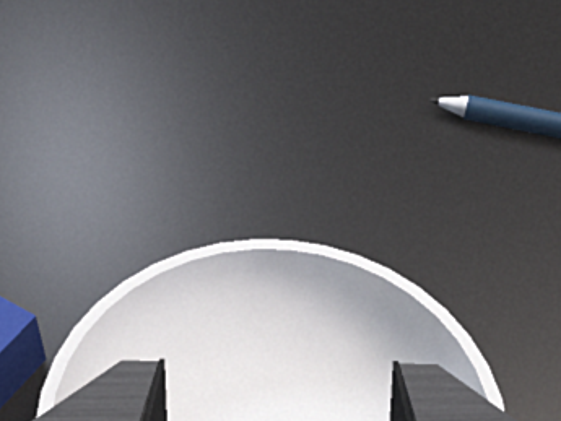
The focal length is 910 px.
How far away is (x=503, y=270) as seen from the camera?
0.851 ft

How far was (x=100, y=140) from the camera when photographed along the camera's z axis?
0.290 meters

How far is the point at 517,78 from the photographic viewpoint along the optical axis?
0.322m

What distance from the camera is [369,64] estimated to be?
0.324 metres

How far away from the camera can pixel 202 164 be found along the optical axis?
11.19 inches

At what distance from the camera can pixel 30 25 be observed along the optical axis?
33.2 centimetres

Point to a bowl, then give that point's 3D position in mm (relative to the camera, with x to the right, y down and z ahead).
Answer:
(270, 358), at (-2, 37, 228)
